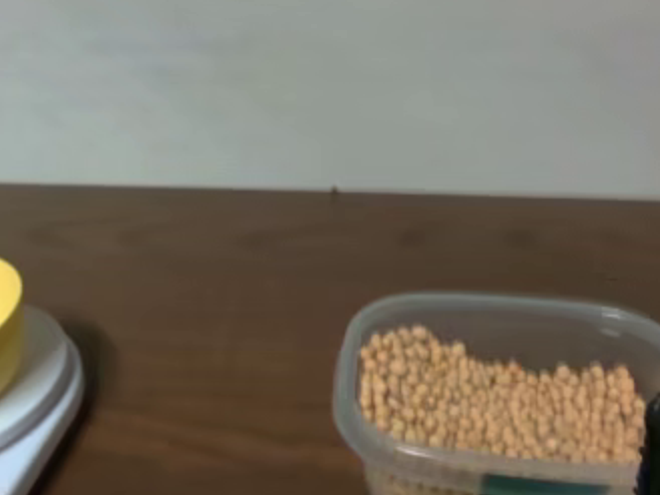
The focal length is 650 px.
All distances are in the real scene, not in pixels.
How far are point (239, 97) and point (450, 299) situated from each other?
33.8cm

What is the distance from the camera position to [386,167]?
61.6 cm

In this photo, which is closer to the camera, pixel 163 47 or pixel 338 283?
pixel 338 283

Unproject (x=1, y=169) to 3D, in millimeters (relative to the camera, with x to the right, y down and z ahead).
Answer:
(-343, -82, 659)

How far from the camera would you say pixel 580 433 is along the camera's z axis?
1.025 ft

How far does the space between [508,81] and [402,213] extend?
0.14 meters

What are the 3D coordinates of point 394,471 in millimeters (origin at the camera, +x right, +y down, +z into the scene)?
(25, 89, 257)

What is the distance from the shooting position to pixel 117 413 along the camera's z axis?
1.225ft

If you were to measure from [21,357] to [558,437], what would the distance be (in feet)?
0.91

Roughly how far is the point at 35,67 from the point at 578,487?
579 mm

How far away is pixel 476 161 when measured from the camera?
60.4cm

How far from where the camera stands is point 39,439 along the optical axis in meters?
0.32

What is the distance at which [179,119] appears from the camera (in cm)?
61.3

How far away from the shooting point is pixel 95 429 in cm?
36.2

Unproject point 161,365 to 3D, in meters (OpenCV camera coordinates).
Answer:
(-0.109, 0.076, 0.412)

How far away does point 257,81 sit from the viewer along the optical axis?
0.59m

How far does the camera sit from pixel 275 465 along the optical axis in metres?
0.34

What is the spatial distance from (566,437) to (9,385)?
28.3cm

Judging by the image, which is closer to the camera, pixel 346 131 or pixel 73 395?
pixel 73 395

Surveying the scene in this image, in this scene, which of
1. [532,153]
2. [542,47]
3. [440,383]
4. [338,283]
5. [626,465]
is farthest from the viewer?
[532,153]

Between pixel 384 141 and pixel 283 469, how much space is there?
0.35 meters

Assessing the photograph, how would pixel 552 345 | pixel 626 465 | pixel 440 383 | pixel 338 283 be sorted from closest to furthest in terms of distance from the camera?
pixel 626 465 < pixel 440 383 < pixel 552 345 < pixel 338 283

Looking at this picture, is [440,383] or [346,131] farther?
[346,131]
